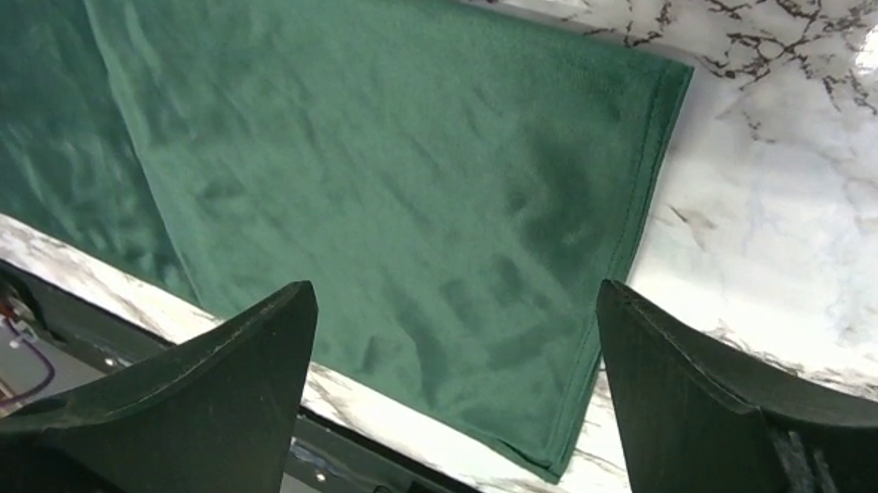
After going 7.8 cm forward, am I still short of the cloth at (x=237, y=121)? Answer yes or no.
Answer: yes
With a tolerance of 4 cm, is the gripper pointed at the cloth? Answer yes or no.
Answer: no
